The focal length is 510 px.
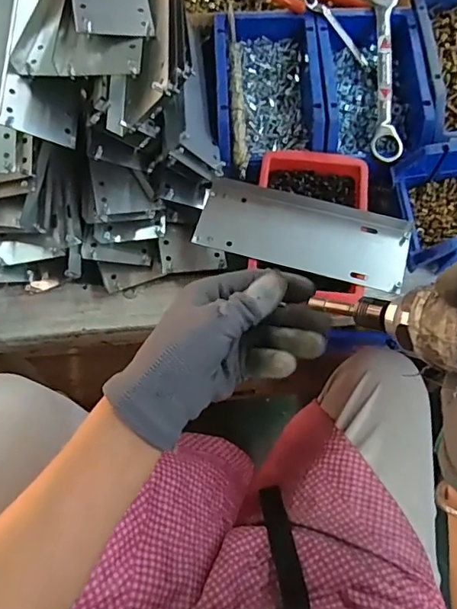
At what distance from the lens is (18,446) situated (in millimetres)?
440

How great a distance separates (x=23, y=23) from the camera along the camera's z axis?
1.408ft

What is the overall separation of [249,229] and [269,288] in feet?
0.370

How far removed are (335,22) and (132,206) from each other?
27.8 cm

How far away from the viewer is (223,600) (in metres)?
0.473

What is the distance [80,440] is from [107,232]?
0.215m

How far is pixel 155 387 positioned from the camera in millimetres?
318

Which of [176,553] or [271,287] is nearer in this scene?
[271,287]

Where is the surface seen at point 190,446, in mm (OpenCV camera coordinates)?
(-43, 160, 584)

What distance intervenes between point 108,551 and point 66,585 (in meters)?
0.129

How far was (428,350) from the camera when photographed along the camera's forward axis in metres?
0.239

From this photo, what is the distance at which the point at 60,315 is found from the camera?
1.546 ft

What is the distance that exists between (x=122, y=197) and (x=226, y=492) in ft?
1.159

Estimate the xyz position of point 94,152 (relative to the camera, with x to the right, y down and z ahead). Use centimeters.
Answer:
(-11.4, -13.1, 43.7)

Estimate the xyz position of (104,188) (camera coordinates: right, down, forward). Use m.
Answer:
(-0.113, -0.107, 0.467)

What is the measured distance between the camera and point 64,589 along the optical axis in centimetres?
31.9

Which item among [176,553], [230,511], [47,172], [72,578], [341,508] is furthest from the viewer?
[230,511]

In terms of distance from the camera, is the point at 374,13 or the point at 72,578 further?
the point at 374,13

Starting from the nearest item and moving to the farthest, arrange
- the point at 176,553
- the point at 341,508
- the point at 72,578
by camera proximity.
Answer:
1. the point at 72,578
2. the point at 176,553
3. the point at 341,508

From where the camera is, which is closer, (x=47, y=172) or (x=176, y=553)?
(x=47, y=172)

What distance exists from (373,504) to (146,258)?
0.352m

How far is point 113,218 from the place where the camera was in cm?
46.2

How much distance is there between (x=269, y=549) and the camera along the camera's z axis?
516 mm
